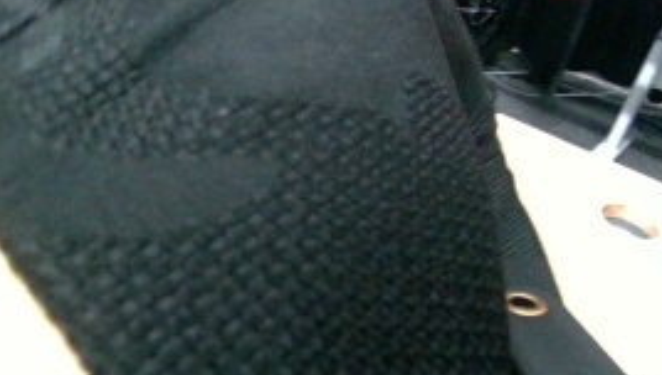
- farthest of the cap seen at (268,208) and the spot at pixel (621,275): the spot at pixel (621,275)
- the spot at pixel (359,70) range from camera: 7.5 centimetres
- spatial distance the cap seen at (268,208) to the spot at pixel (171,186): 1.1 centimetres
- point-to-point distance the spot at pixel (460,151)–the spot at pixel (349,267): 2.7 centimetres
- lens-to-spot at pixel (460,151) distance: 7.7 centimetres
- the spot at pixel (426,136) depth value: 7.5 centimetres
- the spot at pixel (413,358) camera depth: 6.2 centimetres
